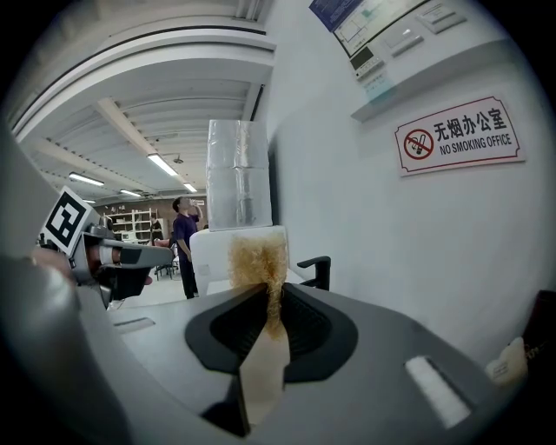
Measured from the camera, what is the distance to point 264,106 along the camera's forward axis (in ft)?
3.395

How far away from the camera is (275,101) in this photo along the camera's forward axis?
30.77 inches

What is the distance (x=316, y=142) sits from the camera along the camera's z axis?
1.500 feet

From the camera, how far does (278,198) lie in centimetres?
81.2

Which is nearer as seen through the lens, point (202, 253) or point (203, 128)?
point (202, 253)

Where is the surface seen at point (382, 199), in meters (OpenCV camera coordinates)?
(0.253, -0.044, 0.259)

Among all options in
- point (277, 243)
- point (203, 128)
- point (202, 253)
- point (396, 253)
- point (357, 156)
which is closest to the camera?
point (277, 243)

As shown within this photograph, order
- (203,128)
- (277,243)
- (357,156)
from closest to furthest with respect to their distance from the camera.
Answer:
1. (277,243)
2. (357,156)
3. (203,128)

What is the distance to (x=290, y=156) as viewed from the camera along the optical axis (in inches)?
25.36

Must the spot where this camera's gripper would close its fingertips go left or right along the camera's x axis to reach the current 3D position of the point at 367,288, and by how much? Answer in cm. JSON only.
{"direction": "right", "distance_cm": 25.7}

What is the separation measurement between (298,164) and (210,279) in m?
0.706

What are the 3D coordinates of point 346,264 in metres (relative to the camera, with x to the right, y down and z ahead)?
(0.217, 0.145, 0.366)

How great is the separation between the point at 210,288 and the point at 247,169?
0.634m

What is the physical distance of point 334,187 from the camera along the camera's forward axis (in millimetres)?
399

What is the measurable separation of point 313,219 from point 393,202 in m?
0.303

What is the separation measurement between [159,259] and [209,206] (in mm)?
549

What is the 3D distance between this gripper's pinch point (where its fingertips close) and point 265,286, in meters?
0.008

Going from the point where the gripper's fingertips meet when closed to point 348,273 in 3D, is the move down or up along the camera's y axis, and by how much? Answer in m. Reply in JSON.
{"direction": "down", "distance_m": 0.118}

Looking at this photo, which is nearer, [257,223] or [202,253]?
[202,253]

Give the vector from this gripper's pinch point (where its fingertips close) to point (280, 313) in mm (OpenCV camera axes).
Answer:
(10, 29, -9)

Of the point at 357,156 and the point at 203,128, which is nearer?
the point at 357,156

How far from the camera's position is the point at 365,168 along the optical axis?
293 millimetres

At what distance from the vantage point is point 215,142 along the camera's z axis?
2.154ft

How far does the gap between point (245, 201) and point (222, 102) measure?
1733 millimetres

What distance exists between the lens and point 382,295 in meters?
0.248

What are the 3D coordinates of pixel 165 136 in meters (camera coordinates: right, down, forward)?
(-2.016, -1.477, 1.713)

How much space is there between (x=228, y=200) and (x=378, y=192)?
0.654 m
